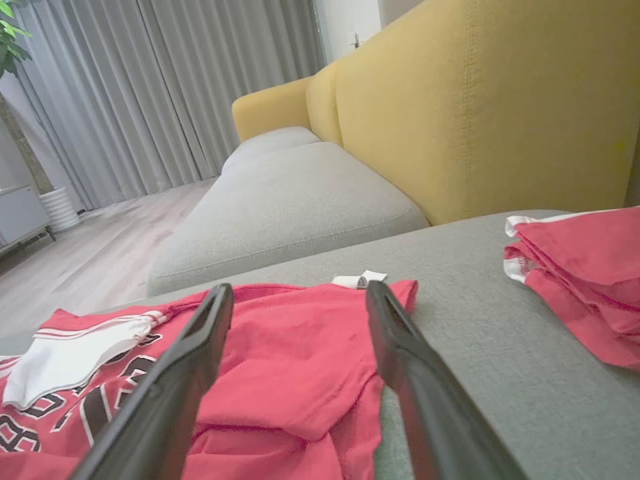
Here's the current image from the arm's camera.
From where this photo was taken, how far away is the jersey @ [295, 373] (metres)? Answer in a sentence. The distance between the lens and the jersey @ [295, 373] is 0.224 metres.
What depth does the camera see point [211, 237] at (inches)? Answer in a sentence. Point [211, 237] is at a depth of 24.8 inches.
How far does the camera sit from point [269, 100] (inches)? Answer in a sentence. Point [269, 100] lies at roughly 102.4 inches from the camera.
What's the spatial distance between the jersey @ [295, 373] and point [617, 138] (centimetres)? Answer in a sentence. The straight-line distance between the jersey @ [295, 373] and point [617, 138] is 60.4 centimetres.
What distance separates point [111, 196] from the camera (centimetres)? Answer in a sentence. From the lens, point [111, 196] is about 350.9 centimetres away.
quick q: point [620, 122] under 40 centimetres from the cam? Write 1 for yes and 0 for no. 0
